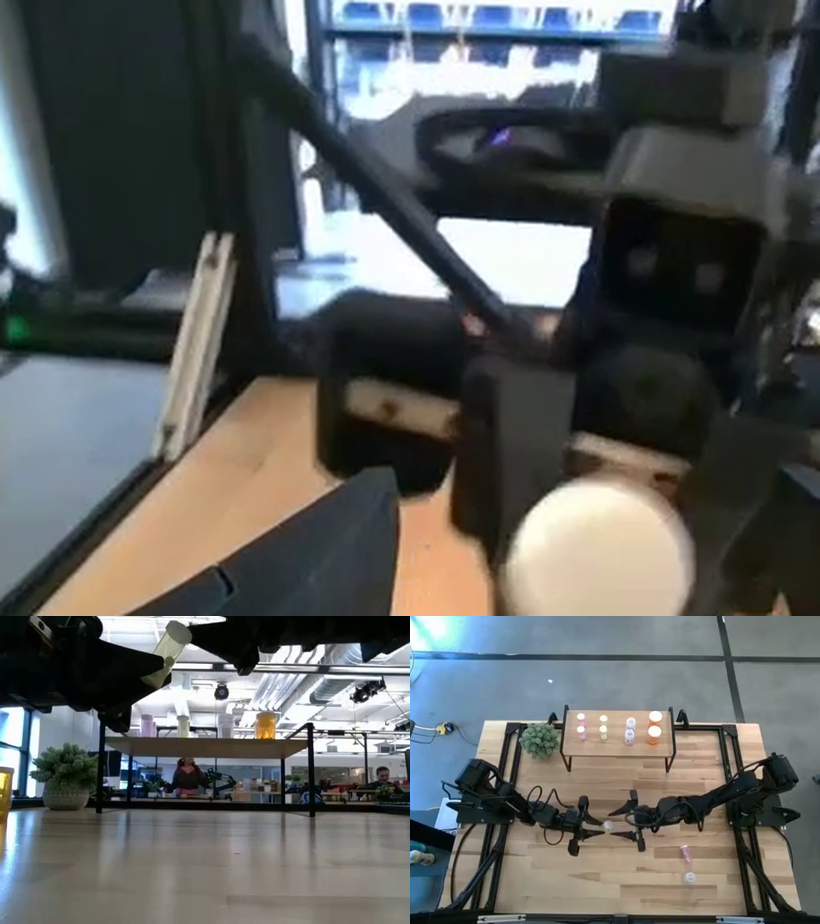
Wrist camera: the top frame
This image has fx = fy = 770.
Seen from the gripper's frame, the fingertips reach the white cap located at [595, 567] by moving 0.0 centimeters right, 1.1 centimeters down and 0.2 centimeters back.
